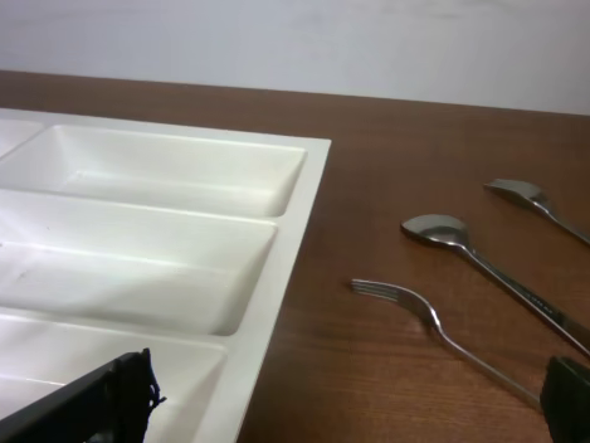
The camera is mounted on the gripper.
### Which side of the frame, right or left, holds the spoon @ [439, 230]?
right

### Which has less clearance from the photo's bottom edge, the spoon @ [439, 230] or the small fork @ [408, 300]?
the small fork

